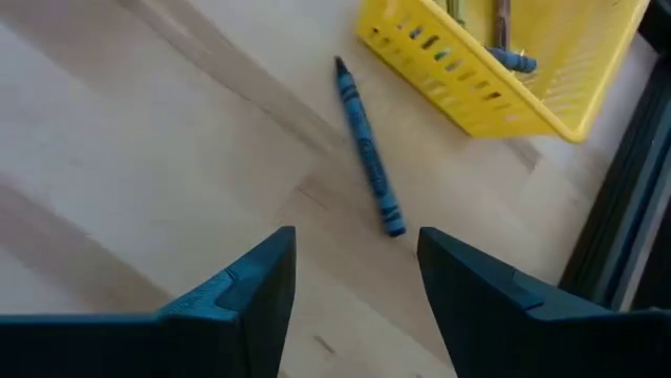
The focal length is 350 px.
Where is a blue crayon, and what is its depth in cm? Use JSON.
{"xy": [360, 126], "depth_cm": 16.8}
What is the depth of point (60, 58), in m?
0.14
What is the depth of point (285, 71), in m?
0.16
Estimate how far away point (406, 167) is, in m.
0.17
